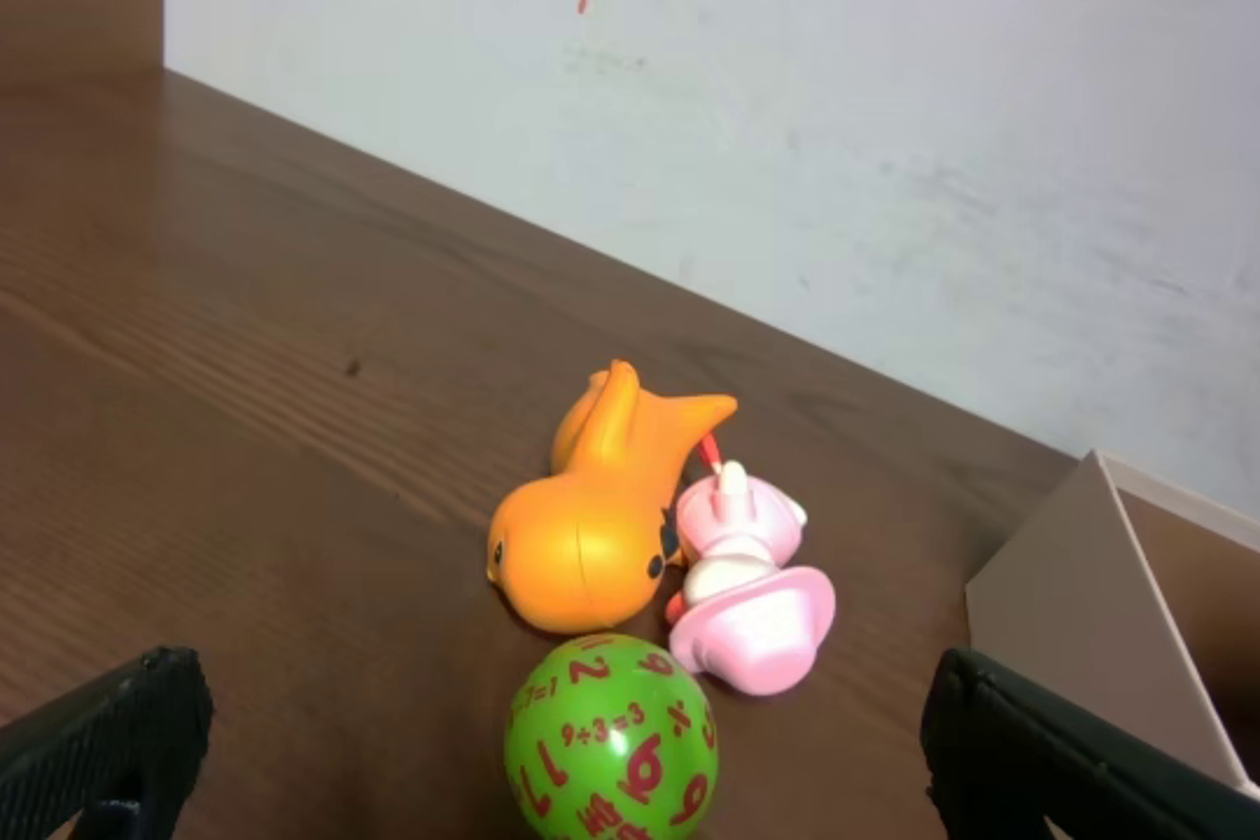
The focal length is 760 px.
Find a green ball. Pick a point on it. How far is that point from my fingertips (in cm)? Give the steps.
Where the fingertips would meet: pixel (547, 690), depth ~ 9.5 cm
Green ball: pixel (612, 757), depth ~ 21.1 cm
Forward = object depth - fingertip depth = 21.1 - 9.5 = 11.6 cm
Right of the fingertips ~ 1.7 cm
Down from the fingertips ~ 6.0 cm
Straight-line distance = sqrt(forward**2 + right**2 + down**2) = sqrt(11.6**2 + 1.7**2 + 6.0**2) = 13.2 cm
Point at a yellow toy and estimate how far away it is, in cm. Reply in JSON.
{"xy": [577, 558], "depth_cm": 27.4}
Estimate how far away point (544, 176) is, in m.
0.608
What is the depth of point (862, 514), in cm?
44.0
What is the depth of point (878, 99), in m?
0.509
